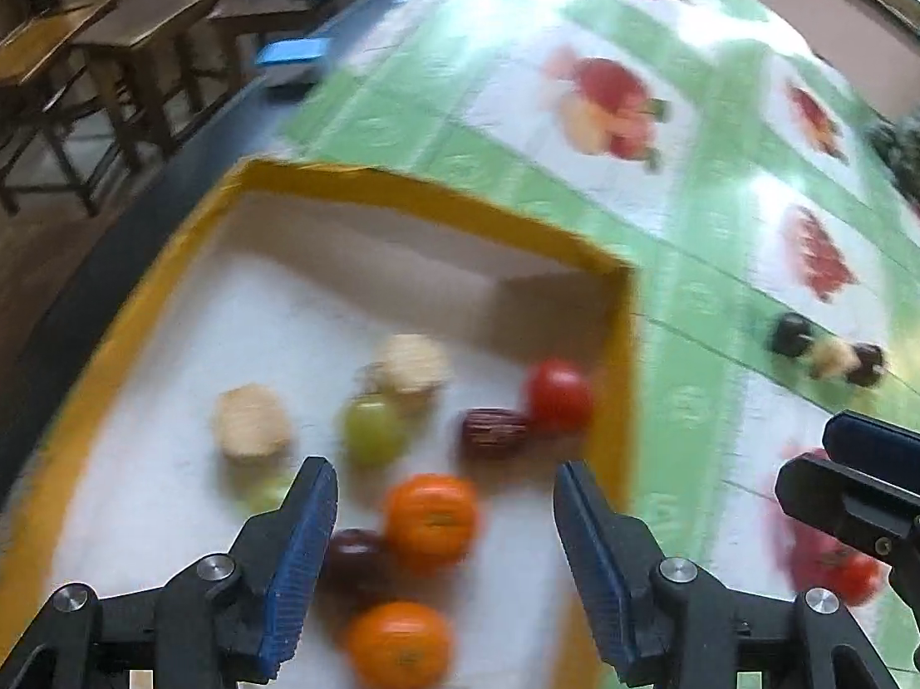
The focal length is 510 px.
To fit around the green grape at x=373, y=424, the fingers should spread 2.3 centimeters.
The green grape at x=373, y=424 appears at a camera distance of 18.2 centimeters.
